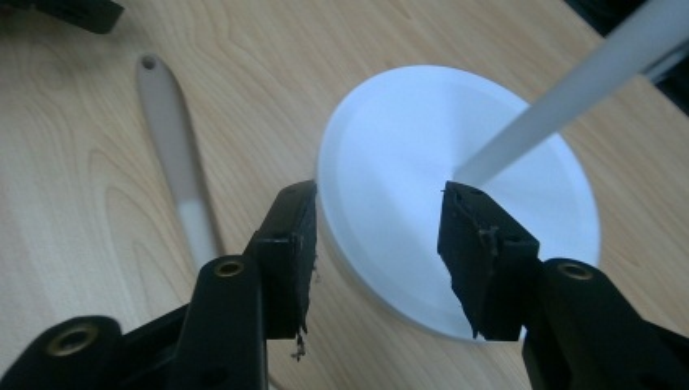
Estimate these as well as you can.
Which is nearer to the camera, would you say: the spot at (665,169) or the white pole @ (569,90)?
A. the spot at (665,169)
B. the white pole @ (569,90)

B. the white pole @ (569,90)

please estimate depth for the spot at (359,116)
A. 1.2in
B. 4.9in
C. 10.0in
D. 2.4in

C. 10.0in

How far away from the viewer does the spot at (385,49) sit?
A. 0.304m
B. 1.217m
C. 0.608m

A. 0.304m

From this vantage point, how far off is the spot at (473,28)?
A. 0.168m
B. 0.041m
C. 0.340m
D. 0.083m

C. 0.340m

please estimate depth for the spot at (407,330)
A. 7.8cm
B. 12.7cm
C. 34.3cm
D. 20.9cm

D. 20.9cm

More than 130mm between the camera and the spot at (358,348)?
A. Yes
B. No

A. Yes

